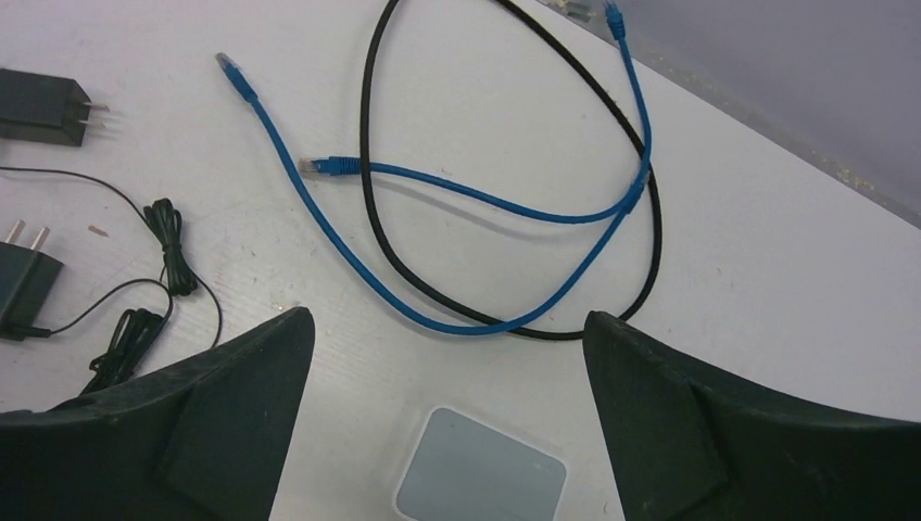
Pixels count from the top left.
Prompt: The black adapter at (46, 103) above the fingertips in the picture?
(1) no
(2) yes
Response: (2)

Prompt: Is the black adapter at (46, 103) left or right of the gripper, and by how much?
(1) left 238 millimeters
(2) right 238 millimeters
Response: (1)

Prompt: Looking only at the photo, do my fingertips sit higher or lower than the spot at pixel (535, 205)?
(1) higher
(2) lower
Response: (2)

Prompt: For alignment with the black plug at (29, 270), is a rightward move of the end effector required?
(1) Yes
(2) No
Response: (2)

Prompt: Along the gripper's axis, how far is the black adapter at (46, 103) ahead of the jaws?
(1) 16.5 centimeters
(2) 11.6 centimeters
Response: (1)

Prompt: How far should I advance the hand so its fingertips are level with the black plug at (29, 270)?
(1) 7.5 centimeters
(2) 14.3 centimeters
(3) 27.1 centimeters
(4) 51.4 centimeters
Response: (1)

